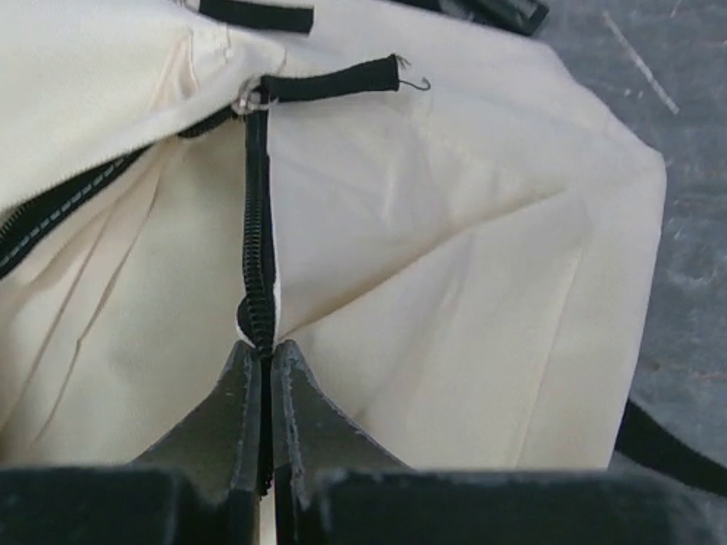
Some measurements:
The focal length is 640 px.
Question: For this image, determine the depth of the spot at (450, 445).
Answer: 0.229m

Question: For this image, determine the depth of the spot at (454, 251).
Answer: 0.235m

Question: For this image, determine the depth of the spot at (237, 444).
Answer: 0.084m

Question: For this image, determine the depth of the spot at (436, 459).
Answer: 0.226m

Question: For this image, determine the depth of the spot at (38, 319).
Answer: 0.207m

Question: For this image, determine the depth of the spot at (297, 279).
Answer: 0.217m

